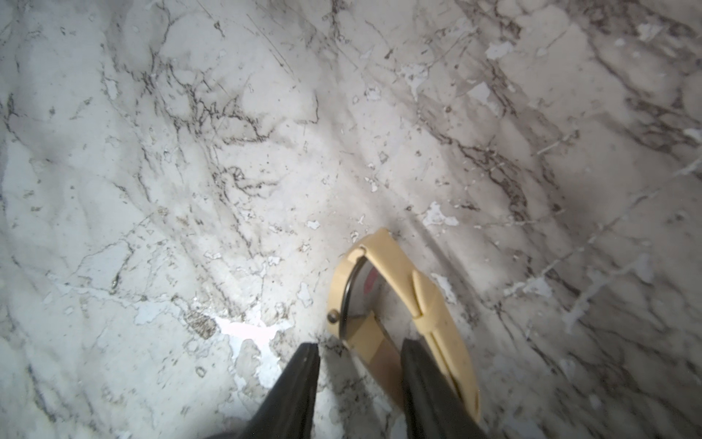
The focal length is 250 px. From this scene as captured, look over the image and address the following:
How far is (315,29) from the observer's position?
0.133 m

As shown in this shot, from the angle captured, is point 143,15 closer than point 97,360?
No

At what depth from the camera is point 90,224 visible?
0.429 feet

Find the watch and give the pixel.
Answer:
(391, 261)

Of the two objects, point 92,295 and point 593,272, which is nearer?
point 593,272

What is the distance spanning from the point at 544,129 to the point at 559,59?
3.4cm

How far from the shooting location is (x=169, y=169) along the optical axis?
0.130m

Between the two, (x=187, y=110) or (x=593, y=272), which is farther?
(x=187, y=110)

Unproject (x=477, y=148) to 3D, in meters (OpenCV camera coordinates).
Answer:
(0.058, -0.030, 0.114)

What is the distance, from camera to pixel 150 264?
4.86 inches

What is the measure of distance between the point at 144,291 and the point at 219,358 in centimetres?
5.0

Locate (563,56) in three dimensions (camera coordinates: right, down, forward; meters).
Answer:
(0.100, -0.071, 0.116)

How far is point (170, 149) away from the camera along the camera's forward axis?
0.434 ft

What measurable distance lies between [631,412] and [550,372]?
3.0cm

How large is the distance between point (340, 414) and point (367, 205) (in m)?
0.084

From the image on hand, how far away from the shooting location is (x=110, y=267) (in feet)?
0.413

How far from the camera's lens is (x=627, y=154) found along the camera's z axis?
0.348 ft

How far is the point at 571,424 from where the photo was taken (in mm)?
94
